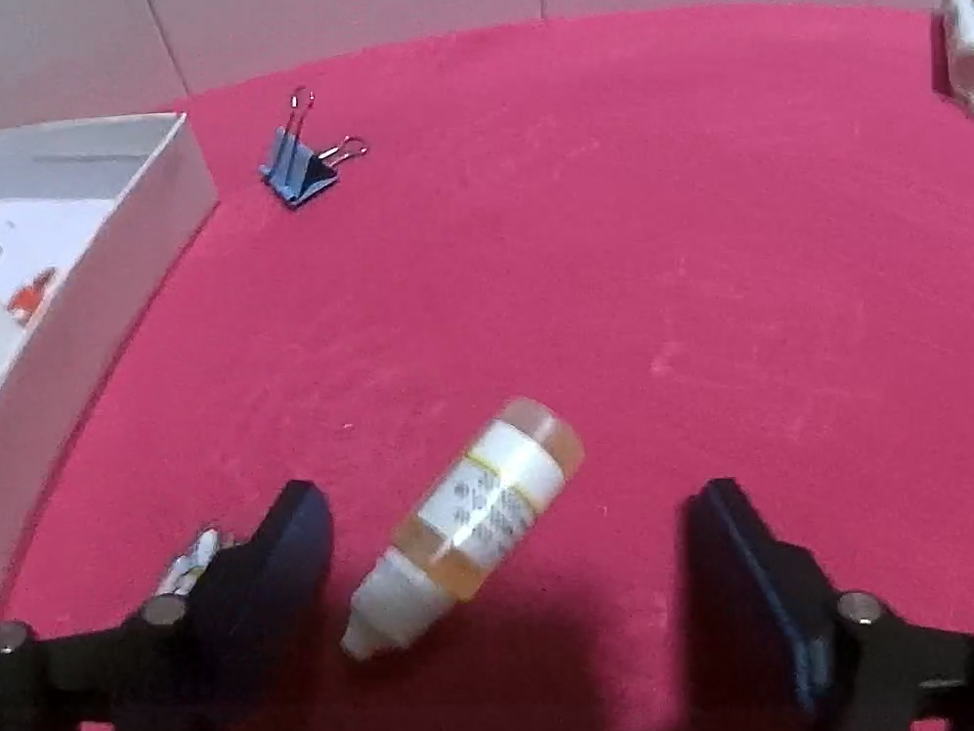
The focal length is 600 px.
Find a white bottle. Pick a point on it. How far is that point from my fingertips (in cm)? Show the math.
Where the fingertips would meet: at (517, 492), depth ~ 12.9 cm
White bottle: at (476, 514), depth ~ 10.7 cm
Ahead = object depth - fingertip depth = 10.7 - 12.9 = -2.2 cm
Right of the fingertips ~ -0.8 cm
Down from the fingertips ~ -0.2 cm
Straight-line distance = sqrt(ahead**2 + right**2 + down**2) = sqrt((-2.2)**2 + (-0.8)**2 + (-0.2)**2) = 2.3 cm
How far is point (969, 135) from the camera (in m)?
0.184
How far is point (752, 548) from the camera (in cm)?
8.9
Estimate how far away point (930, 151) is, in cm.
17.9
